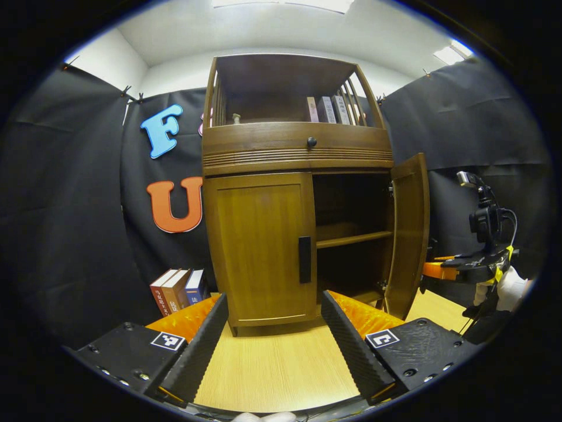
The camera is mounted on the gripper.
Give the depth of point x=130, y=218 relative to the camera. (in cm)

74.7 centimeters

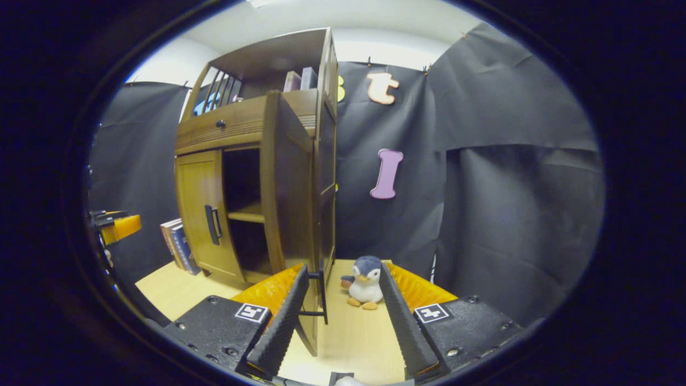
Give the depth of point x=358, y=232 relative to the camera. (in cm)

102.9 centimeters

